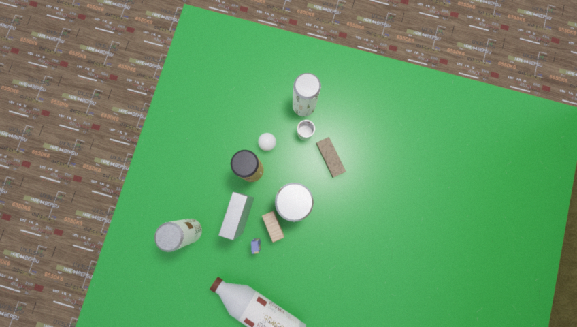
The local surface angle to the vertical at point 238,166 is 90 deg.
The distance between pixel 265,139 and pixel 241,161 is 117 millimeters.
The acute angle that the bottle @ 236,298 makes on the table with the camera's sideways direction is 33 deg.
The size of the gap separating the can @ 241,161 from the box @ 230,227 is 30 millimeters.
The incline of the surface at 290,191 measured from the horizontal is 0 deg.
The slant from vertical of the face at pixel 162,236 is 90 deg.
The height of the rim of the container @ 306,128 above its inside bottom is 40 millimeters.
